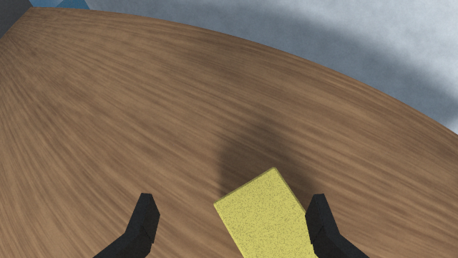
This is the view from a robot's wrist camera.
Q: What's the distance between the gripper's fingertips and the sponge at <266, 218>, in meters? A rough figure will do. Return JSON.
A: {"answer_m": 0.06}
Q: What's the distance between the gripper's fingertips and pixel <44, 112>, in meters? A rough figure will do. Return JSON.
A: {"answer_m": 0.40}
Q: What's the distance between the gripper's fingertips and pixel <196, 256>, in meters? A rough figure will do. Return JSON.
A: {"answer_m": 0.11}
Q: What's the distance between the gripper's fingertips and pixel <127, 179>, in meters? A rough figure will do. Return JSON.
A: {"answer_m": 0.17}
